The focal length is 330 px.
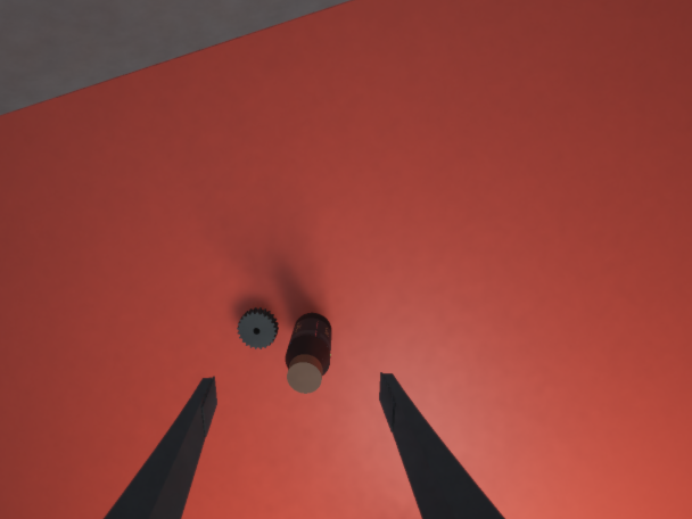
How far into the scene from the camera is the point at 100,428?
397 mm

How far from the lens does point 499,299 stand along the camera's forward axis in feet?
1.192

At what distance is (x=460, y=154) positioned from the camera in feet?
1.078

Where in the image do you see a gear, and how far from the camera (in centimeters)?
(257, 328), 36.5 centimeters

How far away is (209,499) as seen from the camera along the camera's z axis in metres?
0.424

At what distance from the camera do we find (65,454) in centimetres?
40.6

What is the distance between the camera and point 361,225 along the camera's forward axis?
13.45 inches

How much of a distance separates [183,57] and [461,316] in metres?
0.379

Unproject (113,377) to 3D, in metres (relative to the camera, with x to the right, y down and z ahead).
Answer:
(-0.296, 0.149, 0.379)

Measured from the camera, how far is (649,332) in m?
0.375

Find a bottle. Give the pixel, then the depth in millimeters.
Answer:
[309, 353], 289 millimeters

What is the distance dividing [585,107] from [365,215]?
0.206 meters

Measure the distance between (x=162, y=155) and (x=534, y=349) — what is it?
436 mm

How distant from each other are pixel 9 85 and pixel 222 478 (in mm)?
945

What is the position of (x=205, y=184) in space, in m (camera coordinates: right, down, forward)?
(-0.148, -0.078, 0.327)

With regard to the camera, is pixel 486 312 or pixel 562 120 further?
pixel 486 312

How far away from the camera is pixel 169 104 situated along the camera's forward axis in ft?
1.009
